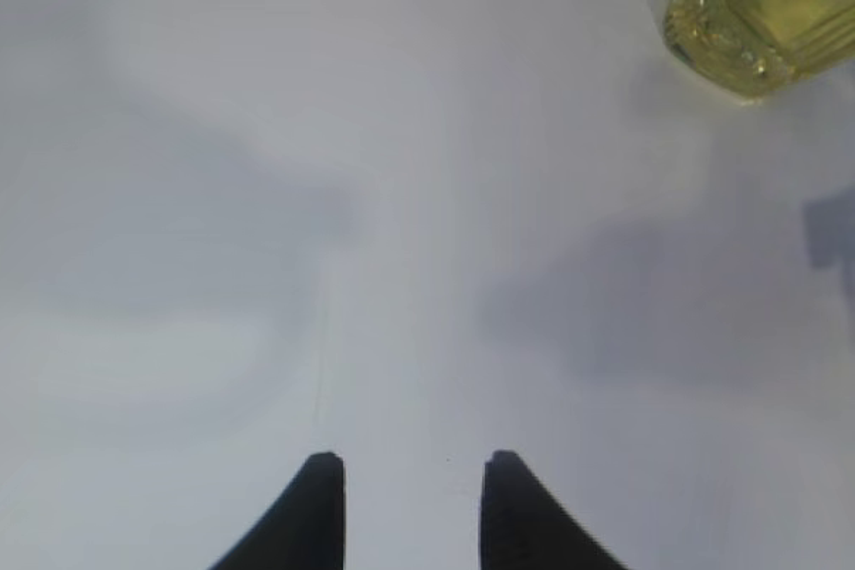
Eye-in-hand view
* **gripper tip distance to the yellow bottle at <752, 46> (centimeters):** 24.5
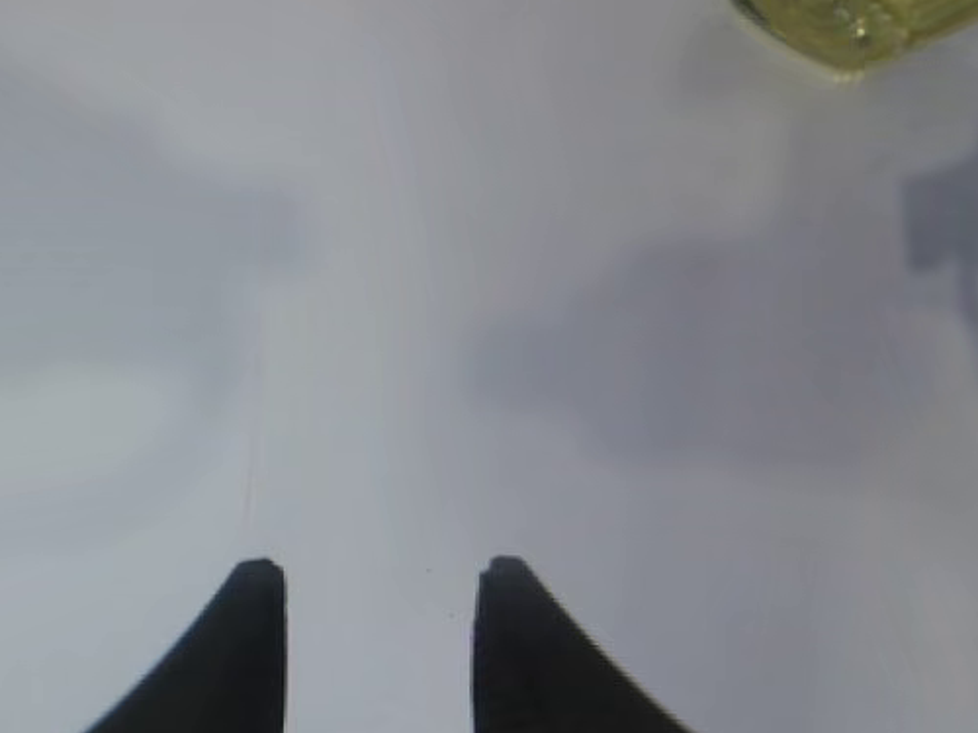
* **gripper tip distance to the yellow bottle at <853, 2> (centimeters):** 24.6
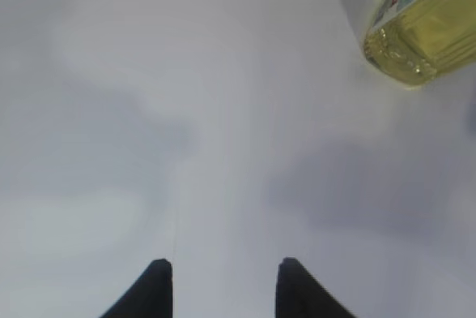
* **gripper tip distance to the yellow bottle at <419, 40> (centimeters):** 22.0
